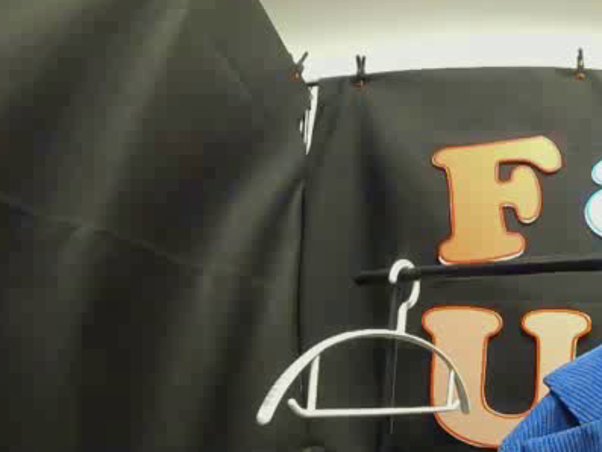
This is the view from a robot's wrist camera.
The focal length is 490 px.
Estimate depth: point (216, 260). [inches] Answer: Around 34.1 in.
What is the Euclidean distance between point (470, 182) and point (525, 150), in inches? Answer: I'd say 6.1 in.
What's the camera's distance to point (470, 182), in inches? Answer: Approximately 40.7 in.
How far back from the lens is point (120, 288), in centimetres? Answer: The depth is 61.1 cm.
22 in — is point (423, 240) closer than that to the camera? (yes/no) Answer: No
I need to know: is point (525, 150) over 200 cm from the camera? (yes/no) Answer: No
